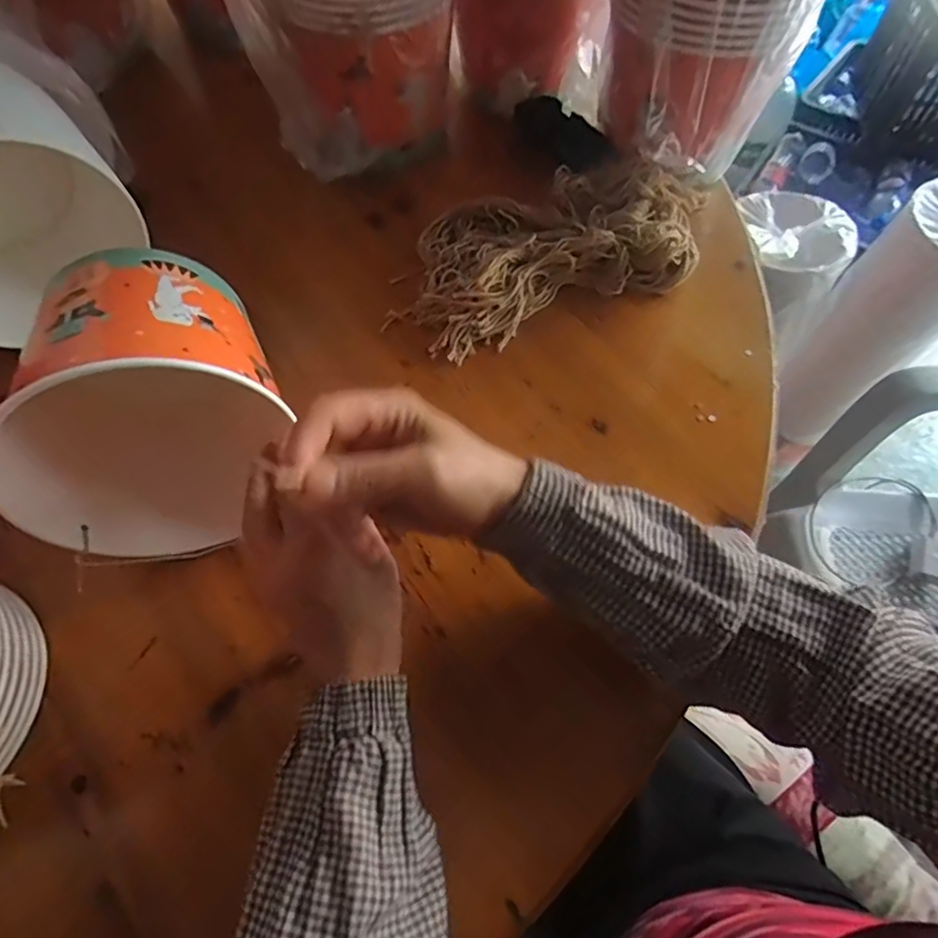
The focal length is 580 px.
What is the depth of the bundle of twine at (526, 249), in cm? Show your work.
Endpoints: (390, 314), (703, 204)
Actual span ≈ 29.6 cm
Apparent span = sqrt((703 - 390)^2 + (314 - 204)^2) = 332 px
Depth = focal length * actual span / apparent span = 580 * 29.6 / 332 = 51.7 cm
